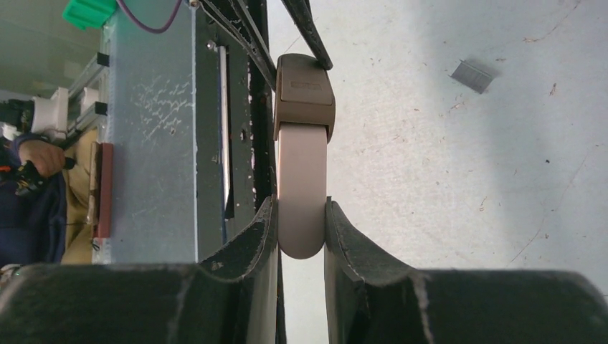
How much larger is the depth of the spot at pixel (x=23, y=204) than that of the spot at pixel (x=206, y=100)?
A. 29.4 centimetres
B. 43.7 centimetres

B

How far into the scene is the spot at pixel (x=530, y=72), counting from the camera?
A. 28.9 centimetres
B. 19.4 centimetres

B

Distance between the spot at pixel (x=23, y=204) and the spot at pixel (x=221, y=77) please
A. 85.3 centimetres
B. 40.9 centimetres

A

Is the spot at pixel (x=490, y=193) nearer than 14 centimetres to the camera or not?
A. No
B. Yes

A

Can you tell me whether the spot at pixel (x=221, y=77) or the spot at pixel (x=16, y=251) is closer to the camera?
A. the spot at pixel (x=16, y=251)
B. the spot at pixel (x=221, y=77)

B

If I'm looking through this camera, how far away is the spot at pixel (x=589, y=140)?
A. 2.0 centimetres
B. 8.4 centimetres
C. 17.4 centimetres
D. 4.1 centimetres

C

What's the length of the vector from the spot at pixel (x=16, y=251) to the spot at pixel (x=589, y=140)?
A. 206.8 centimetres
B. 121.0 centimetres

B

